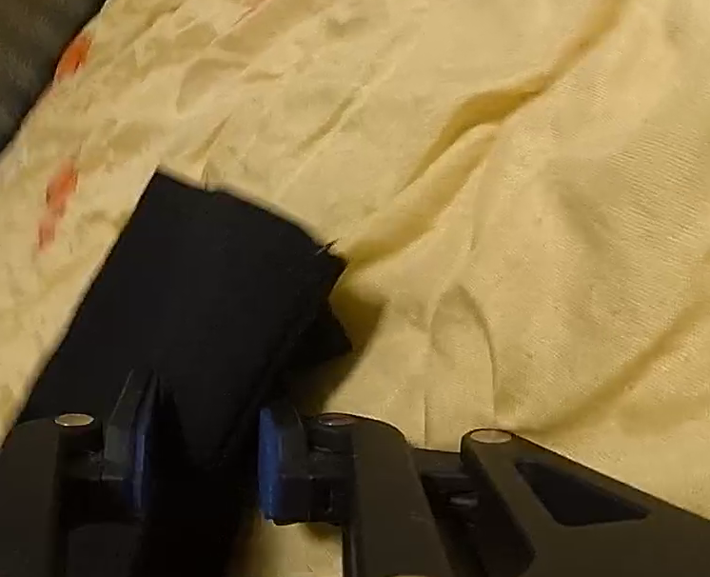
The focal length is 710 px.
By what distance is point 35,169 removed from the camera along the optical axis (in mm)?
525

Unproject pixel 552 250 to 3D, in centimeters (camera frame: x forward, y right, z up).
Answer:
(11.8, 3.4, 0.6)

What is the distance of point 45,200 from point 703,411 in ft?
1.41

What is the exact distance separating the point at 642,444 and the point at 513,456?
0.064ft

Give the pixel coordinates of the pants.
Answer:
[212, 307]

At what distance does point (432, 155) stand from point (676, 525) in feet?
0.34

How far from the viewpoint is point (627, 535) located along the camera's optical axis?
70 mm

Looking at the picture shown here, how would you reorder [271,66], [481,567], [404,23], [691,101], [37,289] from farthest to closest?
[37,289] → [271,66] → [404,23] → [691,101] → [481,567]

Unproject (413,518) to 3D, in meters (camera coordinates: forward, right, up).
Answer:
(0.075, 0.007, -0.025)

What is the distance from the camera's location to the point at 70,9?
1.07 metres

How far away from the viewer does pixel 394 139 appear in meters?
0.17

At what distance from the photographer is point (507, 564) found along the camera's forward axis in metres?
0.07

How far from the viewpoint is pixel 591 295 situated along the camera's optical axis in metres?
0.11

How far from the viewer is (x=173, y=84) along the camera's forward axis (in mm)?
332

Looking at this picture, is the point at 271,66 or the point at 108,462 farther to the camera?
the point at 271,66

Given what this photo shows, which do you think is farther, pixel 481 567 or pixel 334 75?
pixel 334 75

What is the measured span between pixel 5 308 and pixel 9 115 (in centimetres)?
82.7

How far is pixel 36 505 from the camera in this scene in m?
0.07
